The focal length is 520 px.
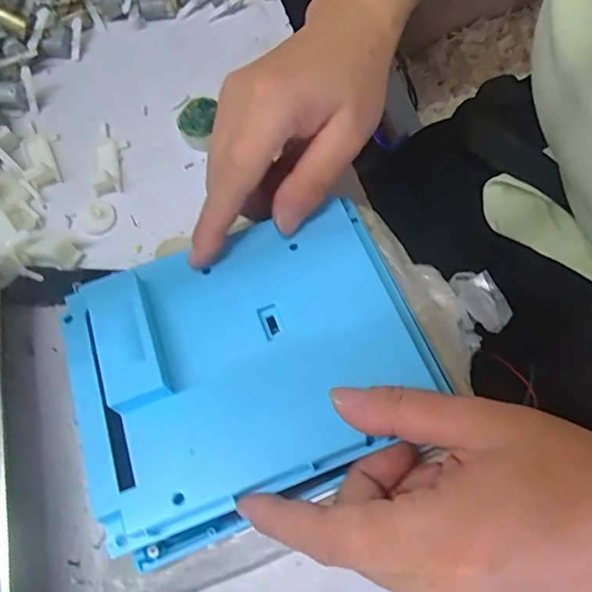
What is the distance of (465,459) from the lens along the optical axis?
192 millimetres

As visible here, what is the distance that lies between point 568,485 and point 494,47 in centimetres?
99.4

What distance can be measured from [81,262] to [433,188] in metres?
0.255

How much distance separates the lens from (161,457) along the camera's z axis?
0.709 ft

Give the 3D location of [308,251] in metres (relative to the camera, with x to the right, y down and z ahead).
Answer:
(0.006, -0.022, 0.259)

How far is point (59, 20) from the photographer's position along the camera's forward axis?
0.388 metres

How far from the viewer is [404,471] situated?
0.734 ft

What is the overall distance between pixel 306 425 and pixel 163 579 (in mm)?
95

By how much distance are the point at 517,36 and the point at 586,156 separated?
34.78 inches

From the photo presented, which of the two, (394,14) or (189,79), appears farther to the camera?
(189,79)

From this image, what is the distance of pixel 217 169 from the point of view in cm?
24.6

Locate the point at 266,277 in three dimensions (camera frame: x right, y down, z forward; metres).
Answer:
(-0.014, -0.009, 0.253)

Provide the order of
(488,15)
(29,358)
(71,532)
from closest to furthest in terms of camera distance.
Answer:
1. (71,532)
2. (29,358)
3. (488,15)

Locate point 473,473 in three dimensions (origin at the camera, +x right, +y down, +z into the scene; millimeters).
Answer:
(61, 61, 180)

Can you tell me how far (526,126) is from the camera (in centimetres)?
37.2

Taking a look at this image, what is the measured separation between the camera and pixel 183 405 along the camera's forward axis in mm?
224

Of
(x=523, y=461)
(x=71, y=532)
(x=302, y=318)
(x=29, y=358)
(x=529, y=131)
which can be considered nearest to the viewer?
(x=523, y=461)

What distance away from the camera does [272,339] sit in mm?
238

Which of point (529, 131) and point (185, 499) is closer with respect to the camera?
point (185, 499)

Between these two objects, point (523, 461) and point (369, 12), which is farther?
point (369, 12)

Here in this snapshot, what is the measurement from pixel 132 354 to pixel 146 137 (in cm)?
19.9

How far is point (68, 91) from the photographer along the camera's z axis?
0.386 metres

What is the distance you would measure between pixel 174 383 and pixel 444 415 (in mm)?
113
